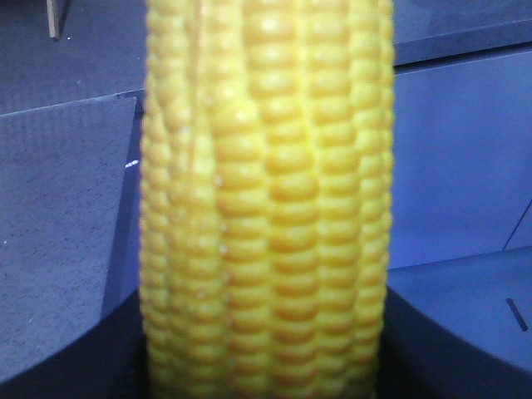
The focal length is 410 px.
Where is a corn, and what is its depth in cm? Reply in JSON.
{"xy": [266, 216], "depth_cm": 7.2}
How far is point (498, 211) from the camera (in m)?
1.022
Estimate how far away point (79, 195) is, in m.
0.491
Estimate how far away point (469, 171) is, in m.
0.887
